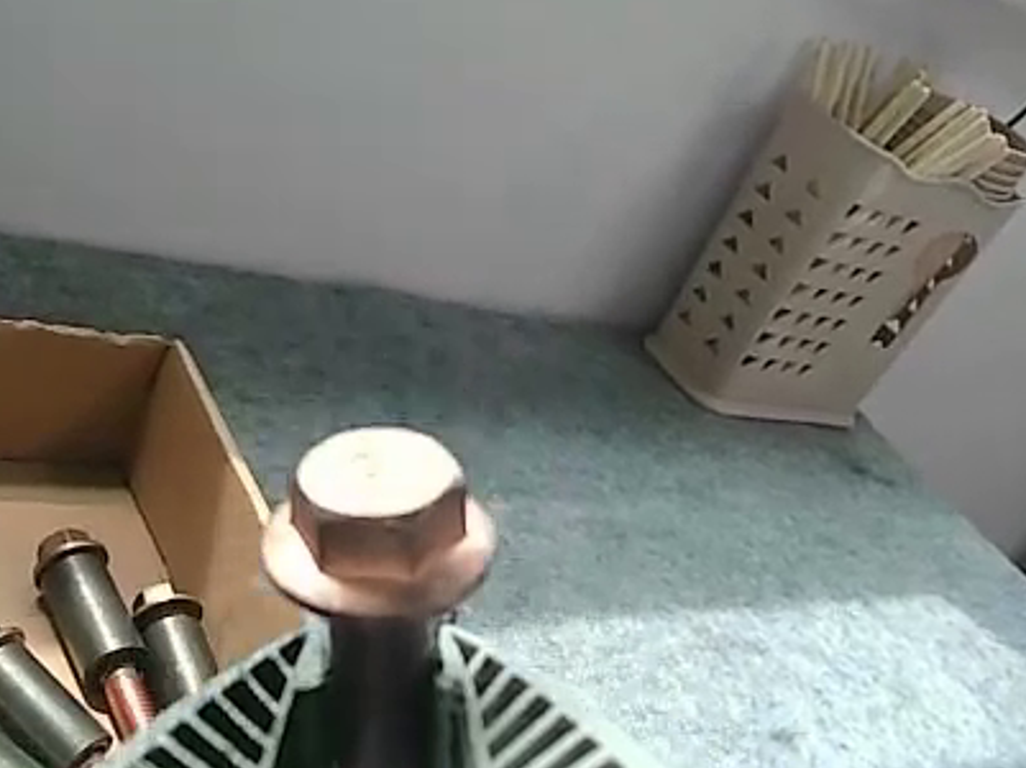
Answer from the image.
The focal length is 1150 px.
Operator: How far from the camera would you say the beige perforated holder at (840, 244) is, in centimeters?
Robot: 53.8 centimeters.
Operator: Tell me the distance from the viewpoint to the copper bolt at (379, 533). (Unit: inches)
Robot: 4.1 inches.
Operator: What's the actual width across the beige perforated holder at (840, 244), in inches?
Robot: 4.8 inches.
